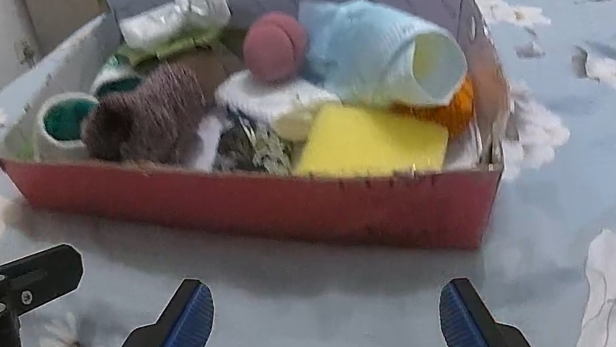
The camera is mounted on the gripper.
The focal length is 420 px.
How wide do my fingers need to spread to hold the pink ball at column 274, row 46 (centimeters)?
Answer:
About 3.7 cm.
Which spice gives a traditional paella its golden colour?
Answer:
Saffron
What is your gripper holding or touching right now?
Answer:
My gripper doesn't appear to be holding or touching anything.
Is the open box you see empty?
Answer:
No, the box is full of assorted items.
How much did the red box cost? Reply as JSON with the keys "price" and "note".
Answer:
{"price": null, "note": "I can't tell the price from the photo."}
